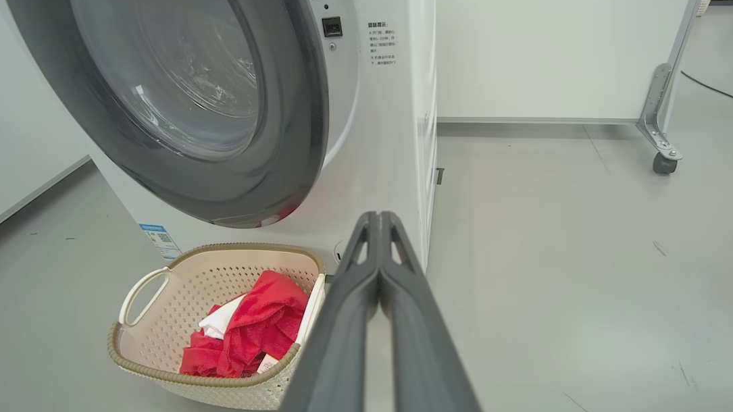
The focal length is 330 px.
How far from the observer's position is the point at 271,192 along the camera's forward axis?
453 millimetres

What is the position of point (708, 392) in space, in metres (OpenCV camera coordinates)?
(0.478, 0.262, 0.430)

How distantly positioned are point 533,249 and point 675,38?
2.030 ft

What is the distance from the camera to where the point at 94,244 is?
2.866ft

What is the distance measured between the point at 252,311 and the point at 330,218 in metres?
0.185

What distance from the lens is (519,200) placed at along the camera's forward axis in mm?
814

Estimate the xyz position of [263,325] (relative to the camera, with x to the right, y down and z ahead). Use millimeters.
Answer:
(-159, 182, 503)

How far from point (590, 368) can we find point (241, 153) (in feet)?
1.959

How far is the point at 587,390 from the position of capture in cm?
45.9

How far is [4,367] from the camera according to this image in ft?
1.931

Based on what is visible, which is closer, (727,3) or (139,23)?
(139,23)

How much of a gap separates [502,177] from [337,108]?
61.2 cm

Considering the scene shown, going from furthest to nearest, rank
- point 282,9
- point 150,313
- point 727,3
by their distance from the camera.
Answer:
point 727,3 → point 150,313 → point 282,9

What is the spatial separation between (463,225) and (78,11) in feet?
2.471

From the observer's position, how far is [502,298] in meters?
0.602

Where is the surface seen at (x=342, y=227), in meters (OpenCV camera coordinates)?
(-0.041, 0.035, 0.555)

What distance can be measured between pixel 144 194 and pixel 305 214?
12.38 inches

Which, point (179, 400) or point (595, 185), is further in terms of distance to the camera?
point (595, 185)

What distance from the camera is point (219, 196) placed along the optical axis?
48.8 centimetres

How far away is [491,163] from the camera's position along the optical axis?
3.143 ft

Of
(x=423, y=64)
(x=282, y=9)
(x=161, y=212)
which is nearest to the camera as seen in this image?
(x=282, y=9)

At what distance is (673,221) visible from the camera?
692mm

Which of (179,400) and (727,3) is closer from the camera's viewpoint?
(179,400)
